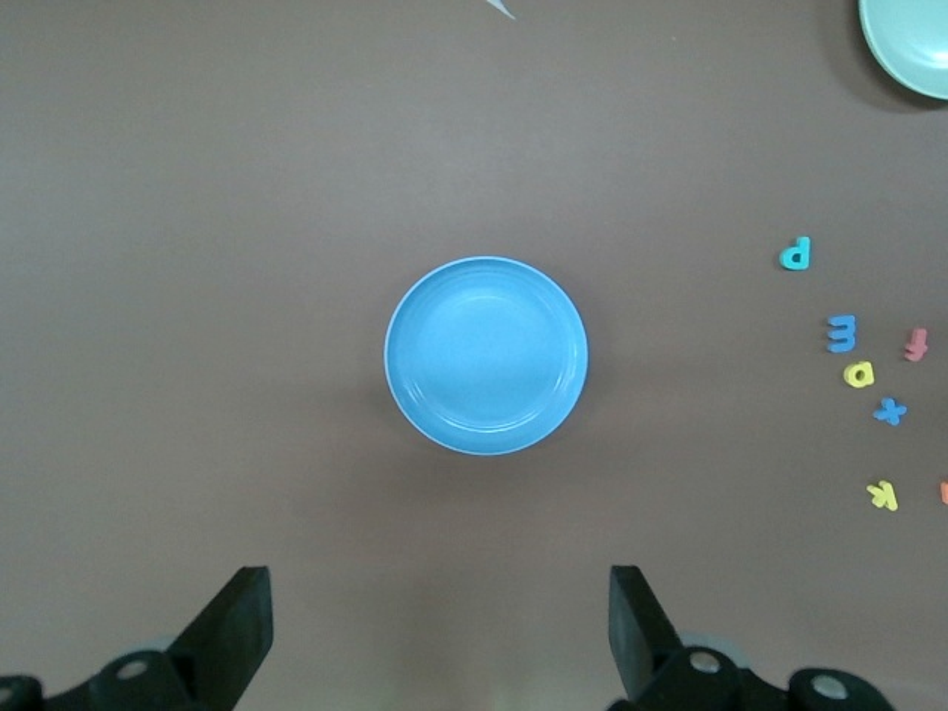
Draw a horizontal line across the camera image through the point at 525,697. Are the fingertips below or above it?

above

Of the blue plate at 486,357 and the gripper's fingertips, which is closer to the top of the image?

the blue plate at 486,357

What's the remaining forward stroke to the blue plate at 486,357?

about 42.0 centimeters

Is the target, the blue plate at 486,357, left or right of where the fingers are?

right

